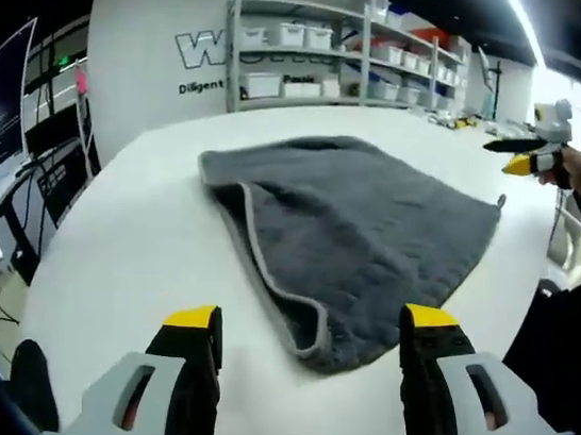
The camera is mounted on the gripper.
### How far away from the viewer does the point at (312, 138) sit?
431 mm.

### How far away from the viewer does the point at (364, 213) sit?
235 mm.

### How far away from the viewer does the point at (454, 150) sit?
529 mm.

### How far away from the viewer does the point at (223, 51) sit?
2009 mm.

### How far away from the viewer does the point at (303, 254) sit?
185 mm.

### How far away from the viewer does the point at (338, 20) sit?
2015 mm.

